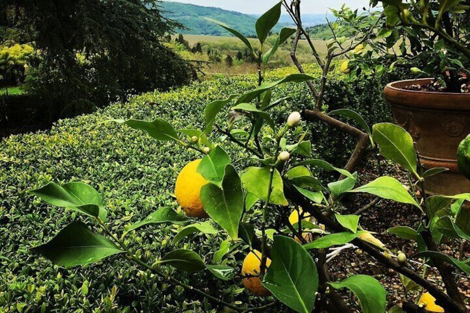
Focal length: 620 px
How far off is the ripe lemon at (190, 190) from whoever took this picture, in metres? ~0.866 metres
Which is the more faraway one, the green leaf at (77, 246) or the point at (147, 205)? the point at (147, 205)
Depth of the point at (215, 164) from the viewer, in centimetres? ~76.3 centimetres
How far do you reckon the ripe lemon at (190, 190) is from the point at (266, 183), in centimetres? ~14.2 centimetres
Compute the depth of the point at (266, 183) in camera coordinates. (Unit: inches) ~30.2 inches
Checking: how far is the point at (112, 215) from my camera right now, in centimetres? ~116.7 centimetres
